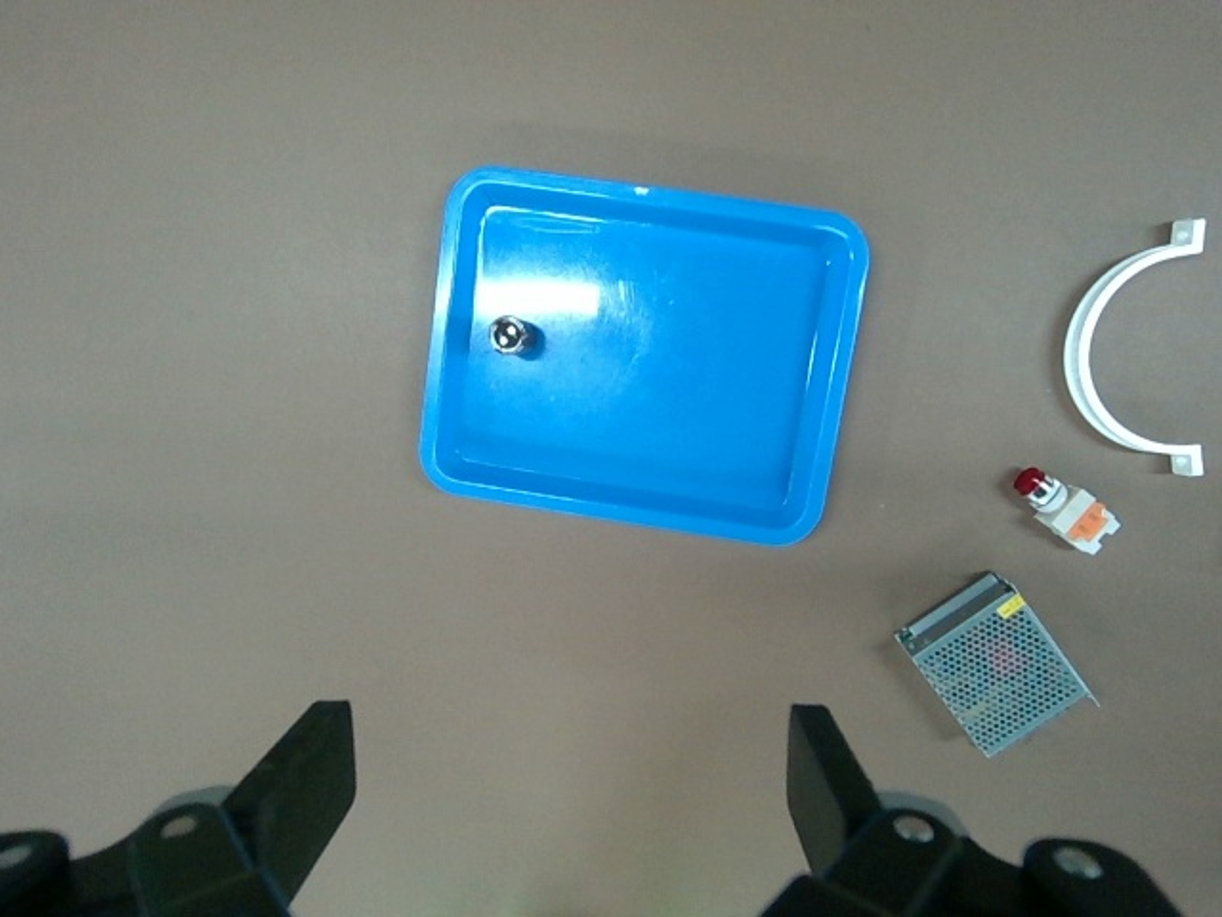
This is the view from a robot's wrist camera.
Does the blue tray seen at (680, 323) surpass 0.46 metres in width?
Nope
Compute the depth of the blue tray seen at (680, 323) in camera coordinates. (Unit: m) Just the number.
0.609
